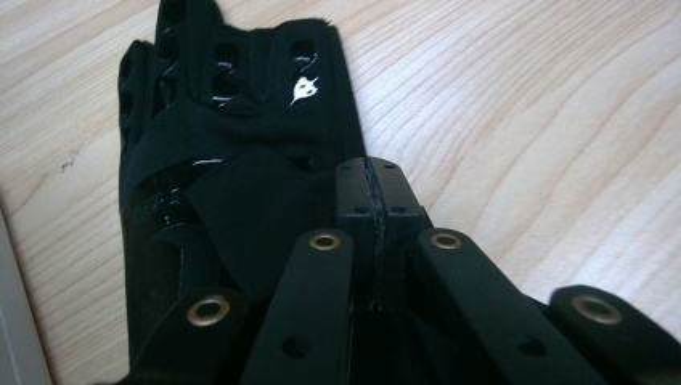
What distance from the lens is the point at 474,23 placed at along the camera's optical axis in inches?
6.12

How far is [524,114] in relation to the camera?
0.139 metres

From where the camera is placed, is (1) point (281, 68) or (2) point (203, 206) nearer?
(2) point (203, 206)

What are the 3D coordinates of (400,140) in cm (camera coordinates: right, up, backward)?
(2.4, 2.1, -14.0)

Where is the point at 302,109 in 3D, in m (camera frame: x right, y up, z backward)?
(-0.014, 0.031, -0.132)

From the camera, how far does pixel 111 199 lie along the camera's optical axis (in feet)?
0.451

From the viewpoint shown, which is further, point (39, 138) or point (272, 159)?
point (39, 138)

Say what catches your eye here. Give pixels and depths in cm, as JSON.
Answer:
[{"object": "light wooden table", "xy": [521, 121], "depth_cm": 13.8}]

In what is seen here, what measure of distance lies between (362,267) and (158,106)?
10.6cm

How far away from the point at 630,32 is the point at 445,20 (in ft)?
0.253

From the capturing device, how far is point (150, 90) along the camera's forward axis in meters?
0.139

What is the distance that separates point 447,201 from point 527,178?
0.103 feet

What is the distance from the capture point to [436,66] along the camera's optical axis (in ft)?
0.491

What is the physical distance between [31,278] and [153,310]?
0.068m

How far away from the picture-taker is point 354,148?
4.93 inches

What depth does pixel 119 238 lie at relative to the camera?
131 millimetres

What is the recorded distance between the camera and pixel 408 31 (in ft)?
0.514
